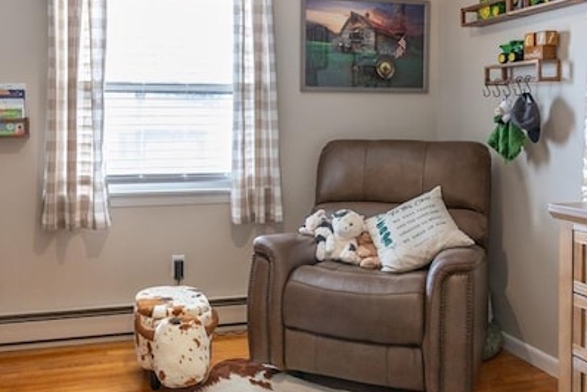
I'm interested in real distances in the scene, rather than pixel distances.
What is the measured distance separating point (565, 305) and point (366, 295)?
0.73m

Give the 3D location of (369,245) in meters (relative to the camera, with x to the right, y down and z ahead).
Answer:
(0.33, 0.22, 2.96)

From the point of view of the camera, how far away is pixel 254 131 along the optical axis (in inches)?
137

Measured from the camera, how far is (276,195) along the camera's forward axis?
3.56 m

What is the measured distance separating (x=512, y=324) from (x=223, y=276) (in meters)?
1.49

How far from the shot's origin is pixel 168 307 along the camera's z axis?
8.88ft

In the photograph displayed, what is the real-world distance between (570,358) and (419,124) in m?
2.00

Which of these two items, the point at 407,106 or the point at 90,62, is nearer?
the point at 90,62

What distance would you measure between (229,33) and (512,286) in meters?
1.92

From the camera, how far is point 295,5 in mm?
3627

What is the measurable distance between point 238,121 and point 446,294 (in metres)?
1.51

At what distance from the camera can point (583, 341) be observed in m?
2.06

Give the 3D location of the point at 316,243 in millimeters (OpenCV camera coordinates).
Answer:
(102, 217, 3032)

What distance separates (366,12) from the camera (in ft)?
12.2

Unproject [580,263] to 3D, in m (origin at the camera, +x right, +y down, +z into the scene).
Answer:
(0.87, 0.20, 2.06)

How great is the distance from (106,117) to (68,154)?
30cm

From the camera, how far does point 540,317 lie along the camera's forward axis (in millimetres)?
3077

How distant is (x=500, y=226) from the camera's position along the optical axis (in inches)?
132

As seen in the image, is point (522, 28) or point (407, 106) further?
point (407, 106)

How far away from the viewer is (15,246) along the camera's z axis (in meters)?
3.27

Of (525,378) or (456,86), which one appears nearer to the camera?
(525,378)
